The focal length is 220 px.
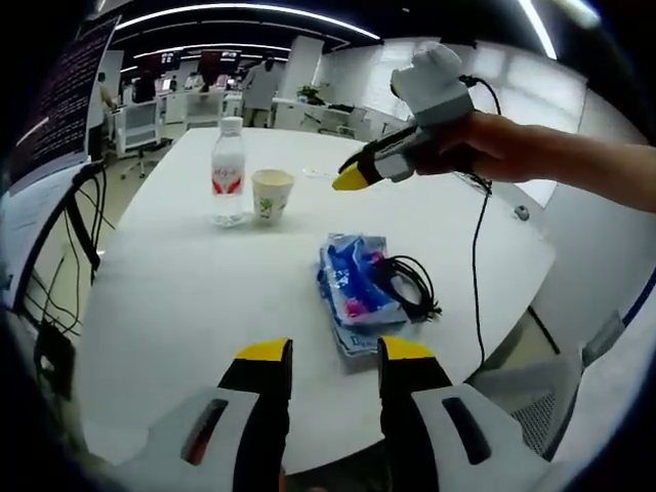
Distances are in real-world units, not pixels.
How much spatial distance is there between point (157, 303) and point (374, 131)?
11.886ft

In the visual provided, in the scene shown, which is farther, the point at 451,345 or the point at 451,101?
the point at 451,345

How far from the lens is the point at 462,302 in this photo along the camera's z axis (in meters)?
0.342

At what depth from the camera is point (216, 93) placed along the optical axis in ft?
5.687

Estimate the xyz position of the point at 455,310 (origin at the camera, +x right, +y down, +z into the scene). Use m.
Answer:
(0.210, 0.114, 0.324)

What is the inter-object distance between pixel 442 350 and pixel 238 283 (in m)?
0.298

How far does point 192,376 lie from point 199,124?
270.1 centimetres

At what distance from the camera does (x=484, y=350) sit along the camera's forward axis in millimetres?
266

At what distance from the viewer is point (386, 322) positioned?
0.816ft

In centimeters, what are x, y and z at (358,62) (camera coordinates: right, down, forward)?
(56.9, -447.6, 390.0)

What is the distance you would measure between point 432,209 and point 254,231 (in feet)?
1.767

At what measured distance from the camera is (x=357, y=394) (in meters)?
0.193

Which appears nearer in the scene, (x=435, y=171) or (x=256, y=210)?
(x=435, y=171)

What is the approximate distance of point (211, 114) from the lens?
6.132ft

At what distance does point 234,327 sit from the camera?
0.707 ft

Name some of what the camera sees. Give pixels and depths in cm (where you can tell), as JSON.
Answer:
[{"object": "paper cup", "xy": [272, 194], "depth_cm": 32.7}, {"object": "coiled black cable", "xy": [411, 288]}, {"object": "blue tissue pack", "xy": [351, 295], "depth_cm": 26.6}, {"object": "water bottle", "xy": [228, 172]}, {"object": "white bench", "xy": [174, 297], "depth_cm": 21.3}]

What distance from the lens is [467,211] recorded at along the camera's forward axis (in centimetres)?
76.0

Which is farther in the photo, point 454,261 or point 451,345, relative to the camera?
point 454,261
